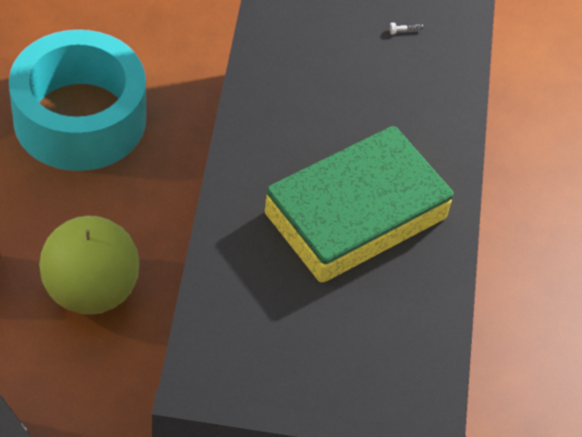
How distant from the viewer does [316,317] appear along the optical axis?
2.693 feet

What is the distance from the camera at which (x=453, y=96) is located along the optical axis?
0.925 meters

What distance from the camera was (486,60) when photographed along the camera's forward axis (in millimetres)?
946

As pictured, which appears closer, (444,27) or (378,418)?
(378,418)

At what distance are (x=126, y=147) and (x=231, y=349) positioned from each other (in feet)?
1.296

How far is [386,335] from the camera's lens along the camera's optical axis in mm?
817

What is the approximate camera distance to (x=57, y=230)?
3.460 ft

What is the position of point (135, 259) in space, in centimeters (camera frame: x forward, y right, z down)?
(105.7, -11.3, 3.0)

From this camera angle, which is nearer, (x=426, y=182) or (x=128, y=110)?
(x=426, y=182)

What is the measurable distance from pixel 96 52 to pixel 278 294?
42.0cm

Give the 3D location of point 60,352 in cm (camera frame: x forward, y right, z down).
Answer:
(106.1, -16.8, 9.8)

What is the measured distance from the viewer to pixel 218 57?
1241 millimetres

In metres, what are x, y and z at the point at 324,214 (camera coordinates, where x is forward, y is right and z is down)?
(0.832, 0.019, -0.002)

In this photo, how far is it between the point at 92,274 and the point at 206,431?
0.277 m

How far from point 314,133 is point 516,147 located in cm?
35.4

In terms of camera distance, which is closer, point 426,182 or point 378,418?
point 378,418

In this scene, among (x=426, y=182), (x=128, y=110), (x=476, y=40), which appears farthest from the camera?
(x=128, y=110)

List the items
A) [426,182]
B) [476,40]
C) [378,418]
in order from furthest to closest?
1. [476,40]
2. [426,182]
3. [378,418]

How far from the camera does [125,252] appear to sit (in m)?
1.048

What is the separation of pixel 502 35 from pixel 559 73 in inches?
2.43

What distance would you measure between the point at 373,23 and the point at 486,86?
0.087m

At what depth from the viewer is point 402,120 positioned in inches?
35.85

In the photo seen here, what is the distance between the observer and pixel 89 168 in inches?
45.62
